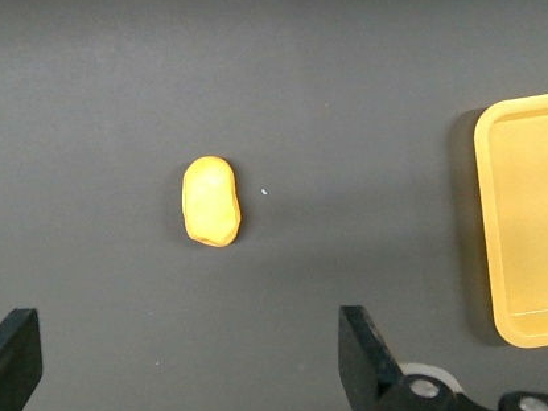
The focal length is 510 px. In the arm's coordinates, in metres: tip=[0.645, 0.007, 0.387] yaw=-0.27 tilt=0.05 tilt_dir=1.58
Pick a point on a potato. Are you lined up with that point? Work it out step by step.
Potato: pixel (213, 201)
Where the gripper would land: (218, 196)
Error right in the picture ≈ -0.005 m
Error up in the picture ≈ -0.004 m
Picture right, in the arm's axes = (cos(yaw), sin(yaw)) = (cos(-0.27), sin(-0.27)) = (0.964, -0.267)
Picture up, in the arm's axes = (-sin(yaw), cos(yaw)) = (0.267, 0.964)
Move = error right · picture right + error up · picture up = -0.005 · (0.964, -0.267) + (-0.004) · (0.267, 0.964) = (-0.006, -0.003) m
Target = tip + move = (0.645, 0.007) + (-0.006, -0.003) = (0.639, 0.004) m
Length of the move = √((-0.006)² + (-0.003)²) = 0.007 m
Lined up (within 0.02 m)? 0.007 < 0.02, so yes
